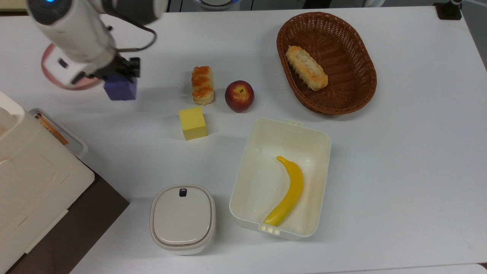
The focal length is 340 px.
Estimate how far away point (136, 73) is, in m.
0.759
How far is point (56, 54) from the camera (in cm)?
61.2
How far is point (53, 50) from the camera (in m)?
0.613
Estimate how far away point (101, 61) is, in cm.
62.5
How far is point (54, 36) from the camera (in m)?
0.509
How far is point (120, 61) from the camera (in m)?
0.706
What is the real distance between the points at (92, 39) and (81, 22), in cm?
4.6
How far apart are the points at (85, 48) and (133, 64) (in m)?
0.176
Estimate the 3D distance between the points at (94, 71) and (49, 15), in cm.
19.9
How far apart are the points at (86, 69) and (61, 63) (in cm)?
4.4
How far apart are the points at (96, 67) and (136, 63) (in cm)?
11.6
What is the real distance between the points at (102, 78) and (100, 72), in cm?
11.9
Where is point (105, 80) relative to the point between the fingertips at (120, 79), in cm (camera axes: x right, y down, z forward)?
-2.5, 0.6, -2.7
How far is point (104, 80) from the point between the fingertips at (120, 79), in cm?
4.0
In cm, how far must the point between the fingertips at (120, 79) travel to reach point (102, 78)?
4.7
